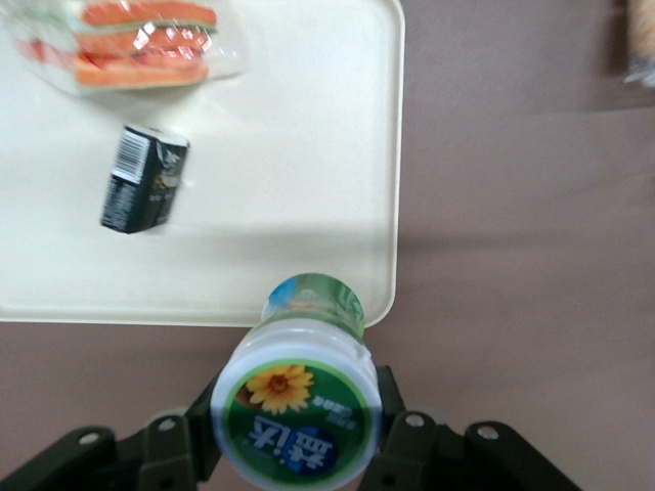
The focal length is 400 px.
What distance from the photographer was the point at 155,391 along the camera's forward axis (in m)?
0.37

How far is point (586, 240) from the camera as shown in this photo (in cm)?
31.9

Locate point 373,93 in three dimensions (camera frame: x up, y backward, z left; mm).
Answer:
(116, -298, -31)

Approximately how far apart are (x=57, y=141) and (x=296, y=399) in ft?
1.05

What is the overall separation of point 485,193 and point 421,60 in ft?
0.37

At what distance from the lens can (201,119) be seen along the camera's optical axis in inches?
12.17

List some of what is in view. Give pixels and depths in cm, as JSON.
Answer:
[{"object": "green gum", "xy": [298, 408], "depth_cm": 12.0}]

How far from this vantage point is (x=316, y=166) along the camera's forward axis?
31.3 cm

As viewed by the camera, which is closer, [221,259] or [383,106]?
[383,106]

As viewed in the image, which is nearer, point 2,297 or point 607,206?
point 607,206

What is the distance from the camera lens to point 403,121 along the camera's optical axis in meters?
0.30

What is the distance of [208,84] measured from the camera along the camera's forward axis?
30.3 cm

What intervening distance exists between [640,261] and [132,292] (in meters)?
0.43

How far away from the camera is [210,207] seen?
1.067 feet

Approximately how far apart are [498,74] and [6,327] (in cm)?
47.8

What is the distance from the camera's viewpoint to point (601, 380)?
34.7 cm

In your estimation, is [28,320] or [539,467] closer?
[539,467]

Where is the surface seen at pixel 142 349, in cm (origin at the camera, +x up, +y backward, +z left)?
(-9.5, -36.1, 17.4)
